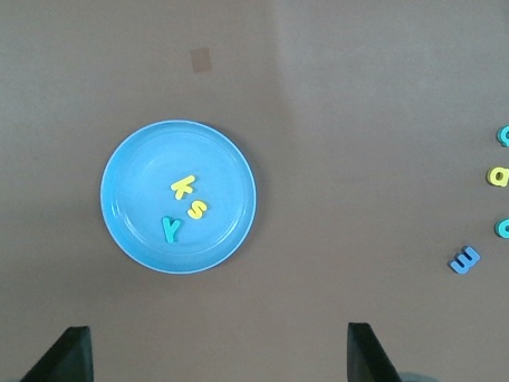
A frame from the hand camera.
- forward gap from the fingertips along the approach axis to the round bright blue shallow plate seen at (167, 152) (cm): 40.3
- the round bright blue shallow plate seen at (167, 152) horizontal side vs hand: left
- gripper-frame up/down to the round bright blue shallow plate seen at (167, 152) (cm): 4.9 up
